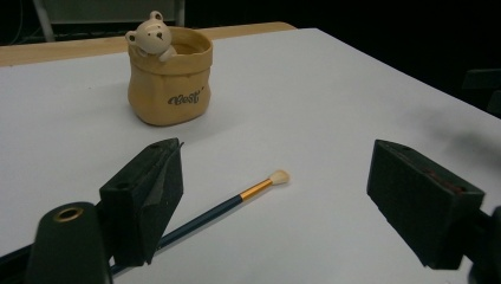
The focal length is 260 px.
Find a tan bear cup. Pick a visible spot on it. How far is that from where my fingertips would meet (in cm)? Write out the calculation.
Where the fingertips would meet: pixel (272, 159), depth ≈ 11.4 cm
Tan bear cup: pixel (169, 50), depth ≈ 21.9 cm
Ahead = object depth − fingertip depth = 21.9 − 11.4 = 10.5 cm
Right of the fingertips ≈ -7.9 cm
Down from the fingertips ≈ -8.6 cm
Distance = √(ahead² + right² + down²) = √(10.5² + (-7.9)² + (-8.6)²) = 15.7 cm
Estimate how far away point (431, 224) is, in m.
0.07
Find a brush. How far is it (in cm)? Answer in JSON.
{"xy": [279, 178], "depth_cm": 23.7}
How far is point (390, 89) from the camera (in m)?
0.46
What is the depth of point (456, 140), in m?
0.37
